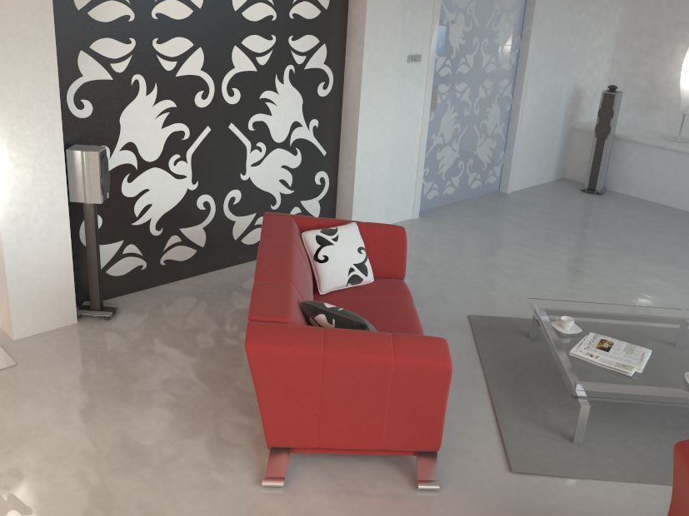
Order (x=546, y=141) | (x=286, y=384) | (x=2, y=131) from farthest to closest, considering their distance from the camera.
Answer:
(x=546, y=141)
(x=2, y=131)
(x=286, y=384)

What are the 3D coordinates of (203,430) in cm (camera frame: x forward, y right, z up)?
(373, -71, -87)

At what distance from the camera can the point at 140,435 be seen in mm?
3662

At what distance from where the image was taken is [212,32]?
4930mm

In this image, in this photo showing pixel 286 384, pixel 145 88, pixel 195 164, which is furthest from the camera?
pixel 195 164

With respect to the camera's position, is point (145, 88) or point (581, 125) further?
point (581, 125)

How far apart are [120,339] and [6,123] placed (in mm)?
1426

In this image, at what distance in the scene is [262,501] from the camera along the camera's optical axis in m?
3.28

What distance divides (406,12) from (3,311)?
12.7 feet

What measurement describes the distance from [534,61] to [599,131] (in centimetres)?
109

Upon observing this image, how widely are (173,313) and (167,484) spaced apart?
5.68 feet

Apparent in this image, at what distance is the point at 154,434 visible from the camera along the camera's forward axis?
3675 millimetres

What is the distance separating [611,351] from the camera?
13.5 feet

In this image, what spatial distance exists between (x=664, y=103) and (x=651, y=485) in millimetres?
5948

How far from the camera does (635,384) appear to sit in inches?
152

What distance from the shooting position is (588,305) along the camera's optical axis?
474 centimetres

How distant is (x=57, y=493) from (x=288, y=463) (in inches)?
40.3

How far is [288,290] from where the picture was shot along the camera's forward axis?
3.62m

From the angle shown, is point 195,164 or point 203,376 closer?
point 203,376

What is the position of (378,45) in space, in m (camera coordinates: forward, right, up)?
(5.74, 0.27, 1.66)

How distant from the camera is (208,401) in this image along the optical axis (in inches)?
157

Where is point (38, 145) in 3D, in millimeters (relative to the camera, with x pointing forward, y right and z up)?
(4169, -1738, 642)
